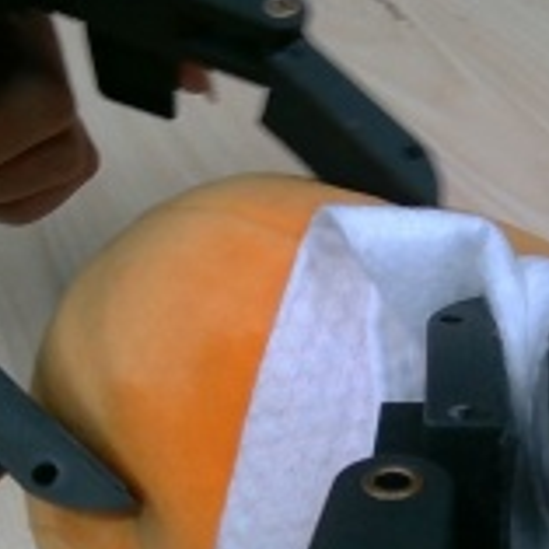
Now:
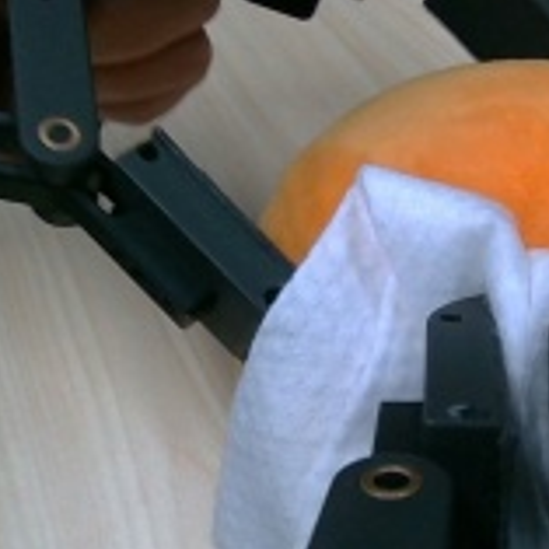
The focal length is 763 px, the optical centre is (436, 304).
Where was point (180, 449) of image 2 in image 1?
hidden
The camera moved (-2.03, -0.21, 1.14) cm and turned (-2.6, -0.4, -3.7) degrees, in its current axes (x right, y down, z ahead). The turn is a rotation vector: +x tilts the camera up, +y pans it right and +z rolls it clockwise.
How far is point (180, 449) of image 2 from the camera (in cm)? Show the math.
Match in image 1: hidden, so can't triangulate
Estimated depth ≈ 20.4 cm
